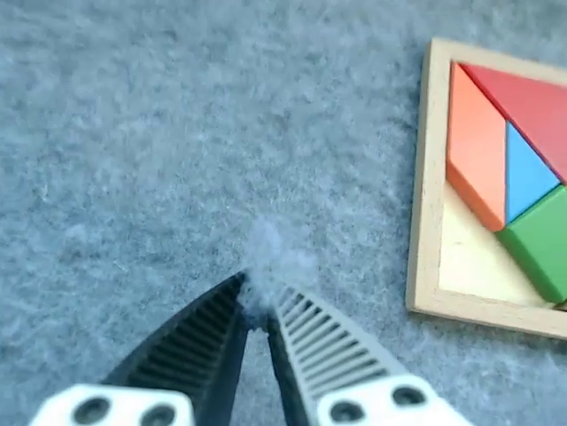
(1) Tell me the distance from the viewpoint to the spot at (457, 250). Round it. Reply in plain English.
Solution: From the viewpoint of this photo, the spot at (457, 250) is 16 cm away.
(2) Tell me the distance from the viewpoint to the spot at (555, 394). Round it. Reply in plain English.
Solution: From the viewpoint of this photo, the spot at (555, 394) is 15 cm away.
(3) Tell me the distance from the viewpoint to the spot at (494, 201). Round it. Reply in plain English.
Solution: From the viewpoint of this photo, the spot at (494, 201) is 16 cm away.
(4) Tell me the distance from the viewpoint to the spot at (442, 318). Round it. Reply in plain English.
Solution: From the viewpoint of this photo, the spot at (442, 318) is 15 cm away.
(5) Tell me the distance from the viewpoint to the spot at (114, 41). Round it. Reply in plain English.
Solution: From the viewpoint of this photo, the spot at (114, 41) is 17 cm away.
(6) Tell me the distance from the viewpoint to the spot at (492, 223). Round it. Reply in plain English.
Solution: From the viewpoint of this photo, the spot at (492, 223) is 16 cm away.
